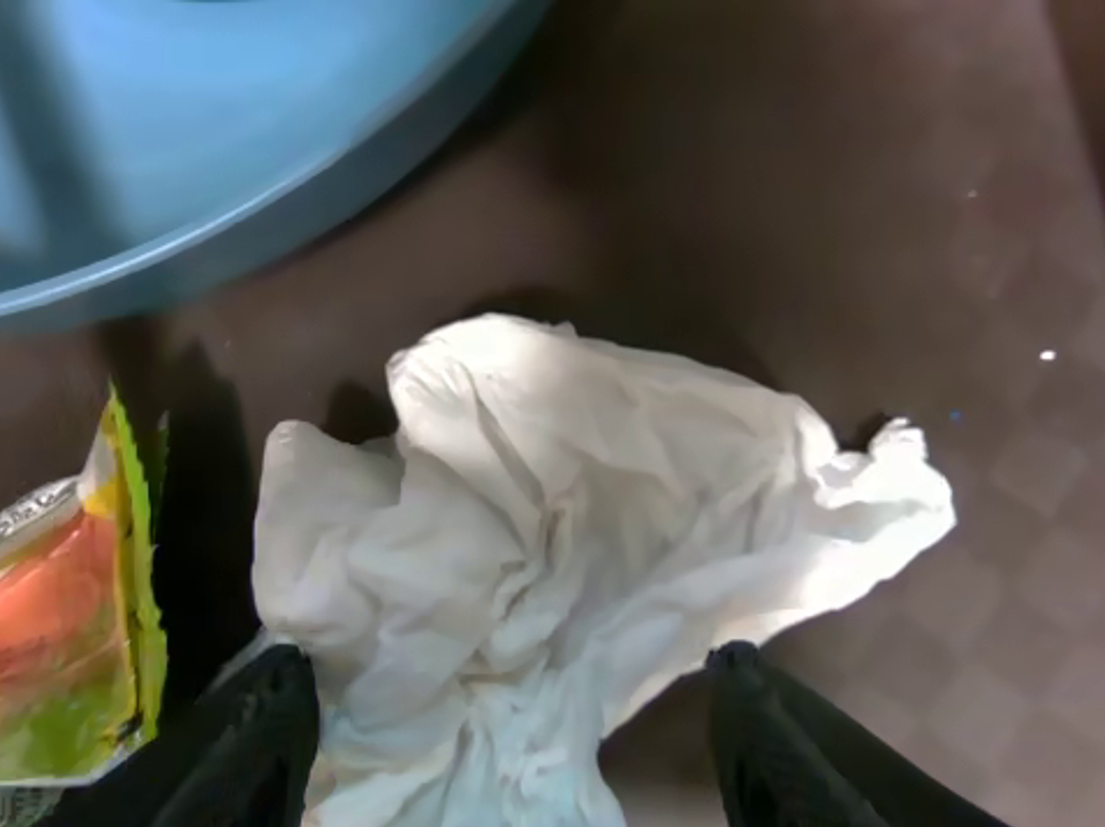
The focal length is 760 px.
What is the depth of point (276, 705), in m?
0.086
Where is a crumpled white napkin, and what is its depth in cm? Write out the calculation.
Pixel: (566, 545)
Opposite edges: (253, 574), (893, 574)
Size in the image = 893 - 253 = 640 px
True size ≈ 9.0 cm
Distance = focal length × true size / size in the image = 760 × 9.0 / 640 = 10.7 cm
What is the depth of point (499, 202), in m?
0.130
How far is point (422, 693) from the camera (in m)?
0.098
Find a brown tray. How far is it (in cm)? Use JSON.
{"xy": [1055, 348], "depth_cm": 11.9}
